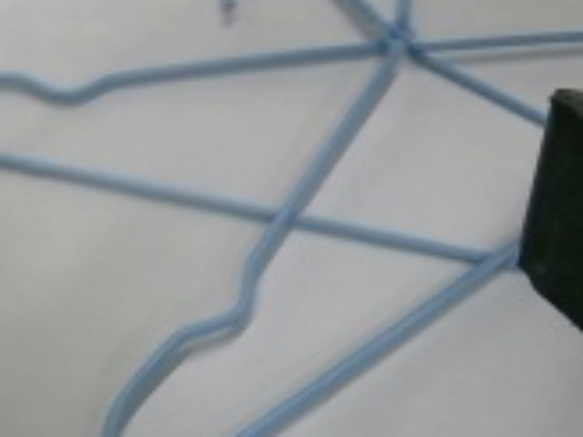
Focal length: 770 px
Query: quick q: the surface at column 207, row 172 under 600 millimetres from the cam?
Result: yep
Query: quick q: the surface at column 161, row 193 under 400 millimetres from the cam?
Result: yep
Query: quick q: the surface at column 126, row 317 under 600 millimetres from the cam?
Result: yep
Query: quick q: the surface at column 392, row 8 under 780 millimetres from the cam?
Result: yep
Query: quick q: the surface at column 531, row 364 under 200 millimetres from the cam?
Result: nope
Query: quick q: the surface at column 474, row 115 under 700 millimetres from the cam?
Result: yep
